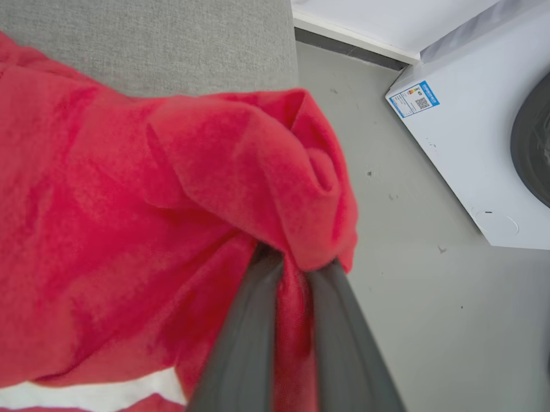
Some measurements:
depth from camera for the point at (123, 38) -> That's 15.7 cm.
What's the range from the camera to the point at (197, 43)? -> It's about 17.8 cm away.
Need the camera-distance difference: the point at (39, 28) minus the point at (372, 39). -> Depth difference is -48.3 cm.
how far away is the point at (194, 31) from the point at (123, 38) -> I get 4.3 cm.
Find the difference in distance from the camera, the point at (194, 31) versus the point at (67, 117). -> My estimate is 5.8 cm.
